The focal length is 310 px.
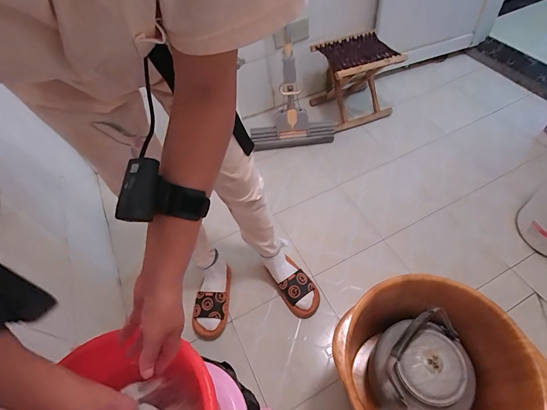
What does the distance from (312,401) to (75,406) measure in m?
0.680

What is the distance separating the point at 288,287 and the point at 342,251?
0.268 m

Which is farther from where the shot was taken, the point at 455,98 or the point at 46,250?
the point at 455,98

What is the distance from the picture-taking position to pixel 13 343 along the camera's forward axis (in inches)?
12.56

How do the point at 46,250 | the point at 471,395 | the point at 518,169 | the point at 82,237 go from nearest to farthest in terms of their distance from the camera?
the point at 471,395 < the point at 46,250 < the point at 82,237 < the point at 518,169

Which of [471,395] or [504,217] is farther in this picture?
[504,217]

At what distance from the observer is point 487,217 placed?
1.091 m

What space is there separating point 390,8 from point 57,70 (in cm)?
157.0

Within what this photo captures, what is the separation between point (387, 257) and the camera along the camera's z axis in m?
1.048

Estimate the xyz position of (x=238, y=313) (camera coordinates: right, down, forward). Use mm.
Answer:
(-105, 342, 985)

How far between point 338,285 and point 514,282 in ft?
1.821

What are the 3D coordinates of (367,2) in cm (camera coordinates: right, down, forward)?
(41.1, -87.7, 132.3)

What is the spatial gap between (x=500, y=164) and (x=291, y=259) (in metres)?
0.910

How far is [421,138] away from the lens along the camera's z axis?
1336mm

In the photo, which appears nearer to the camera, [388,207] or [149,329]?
[149,329]

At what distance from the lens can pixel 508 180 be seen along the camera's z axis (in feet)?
3.680

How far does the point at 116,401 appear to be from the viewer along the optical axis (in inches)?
13.90

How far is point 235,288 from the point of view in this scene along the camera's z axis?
1.033 meters

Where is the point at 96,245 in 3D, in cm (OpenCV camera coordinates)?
(-56.4, 13.0, 103.6)

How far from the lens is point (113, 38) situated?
0.262 meters

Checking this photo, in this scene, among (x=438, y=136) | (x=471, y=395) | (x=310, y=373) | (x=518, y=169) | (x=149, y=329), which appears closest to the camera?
(x=149, y=329)

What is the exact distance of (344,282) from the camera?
3.438ft

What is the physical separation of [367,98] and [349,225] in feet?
2.132
